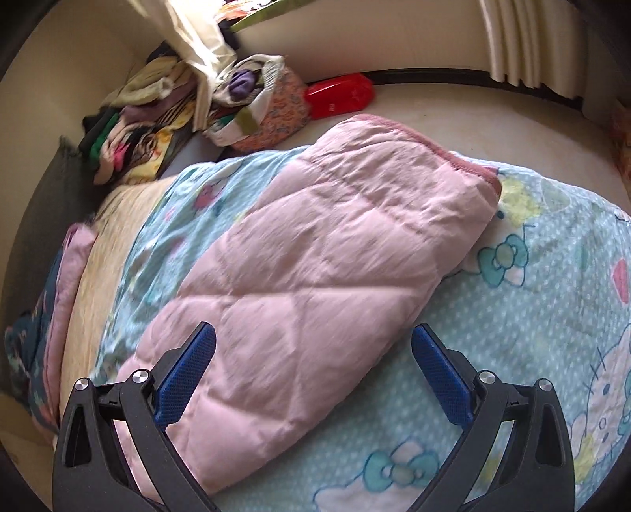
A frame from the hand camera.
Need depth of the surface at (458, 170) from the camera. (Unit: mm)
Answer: 120mm
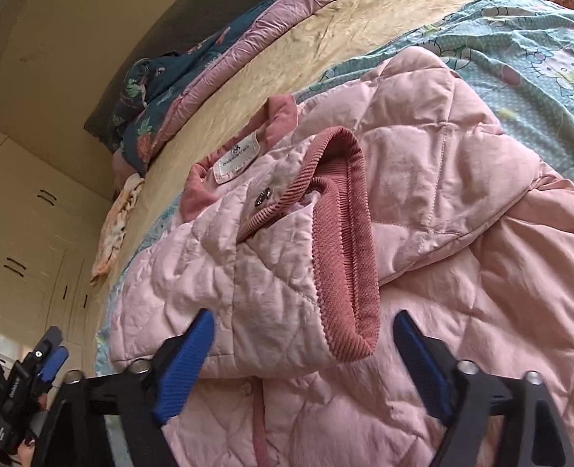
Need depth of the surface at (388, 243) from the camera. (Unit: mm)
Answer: 134mm
